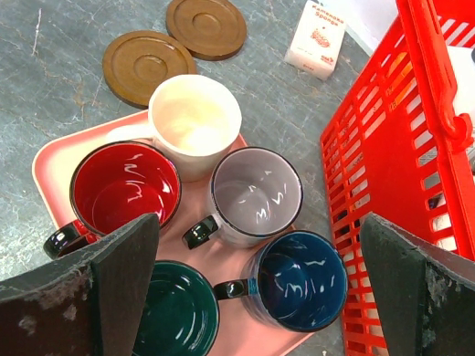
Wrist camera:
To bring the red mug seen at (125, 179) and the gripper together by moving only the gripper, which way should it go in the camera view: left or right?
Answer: left
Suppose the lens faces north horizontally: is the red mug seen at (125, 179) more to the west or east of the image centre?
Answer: west
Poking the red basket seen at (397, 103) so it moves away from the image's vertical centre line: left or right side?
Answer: left
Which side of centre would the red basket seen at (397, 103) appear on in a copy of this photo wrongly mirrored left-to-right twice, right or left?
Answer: right
